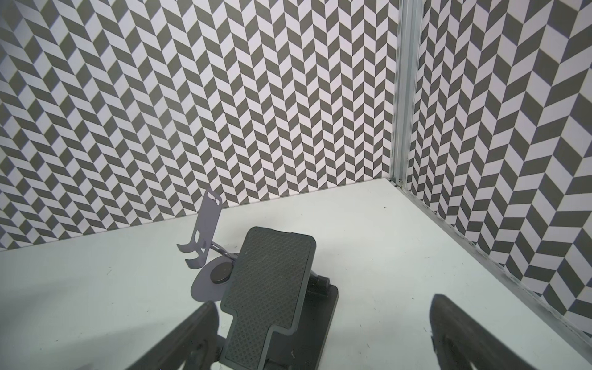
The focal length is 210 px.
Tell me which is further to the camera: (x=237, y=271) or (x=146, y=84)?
(x=146, y=84)

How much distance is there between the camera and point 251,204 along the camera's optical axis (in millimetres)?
464

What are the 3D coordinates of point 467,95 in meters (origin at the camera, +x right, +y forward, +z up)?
(0.237, 0.326, 0.151)

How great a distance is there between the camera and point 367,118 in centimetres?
48.3

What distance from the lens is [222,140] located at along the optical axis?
17.39 inches

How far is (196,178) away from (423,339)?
489 mm

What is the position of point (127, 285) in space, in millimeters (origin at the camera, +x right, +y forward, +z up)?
(-289, 310, -127)

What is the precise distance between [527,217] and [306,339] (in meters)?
0.320

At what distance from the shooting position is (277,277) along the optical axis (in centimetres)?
16.1

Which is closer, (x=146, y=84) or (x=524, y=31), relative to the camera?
(x=524, y=31)

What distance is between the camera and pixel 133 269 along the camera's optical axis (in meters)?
0.335

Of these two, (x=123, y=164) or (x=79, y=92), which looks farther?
(x=123, y=164)

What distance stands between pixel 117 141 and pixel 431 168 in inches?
25.20

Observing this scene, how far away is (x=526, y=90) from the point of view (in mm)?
250

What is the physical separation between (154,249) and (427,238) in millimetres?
466

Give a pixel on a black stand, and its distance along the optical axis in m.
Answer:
(272, 281), 0.161 m

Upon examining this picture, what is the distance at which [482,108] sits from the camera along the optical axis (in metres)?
0.308

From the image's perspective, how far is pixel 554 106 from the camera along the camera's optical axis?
22.7cm
